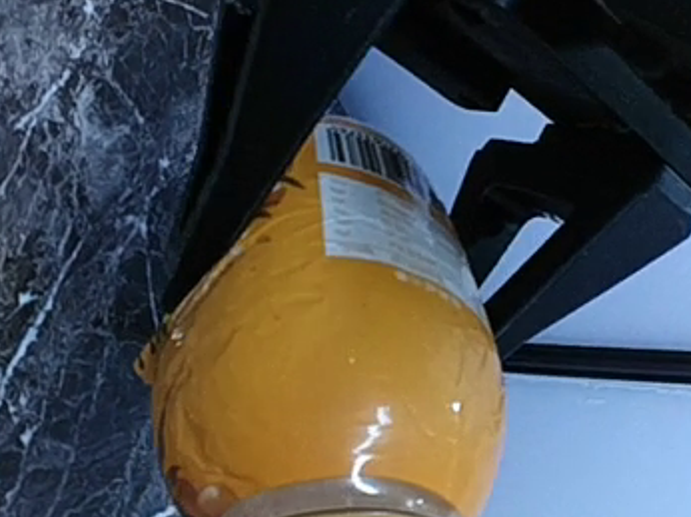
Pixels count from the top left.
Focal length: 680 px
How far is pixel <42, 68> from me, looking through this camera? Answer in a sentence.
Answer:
It's about 12.8 inches away.
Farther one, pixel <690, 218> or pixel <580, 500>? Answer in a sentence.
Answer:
Pixel <580, 500> is the farther one.
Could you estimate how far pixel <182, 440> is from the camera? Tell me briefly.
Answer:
Around 3.8 inches.
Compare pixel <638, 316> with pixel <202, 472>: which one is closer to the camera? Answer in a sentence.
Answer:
Pixel <202, 472> sits closer.
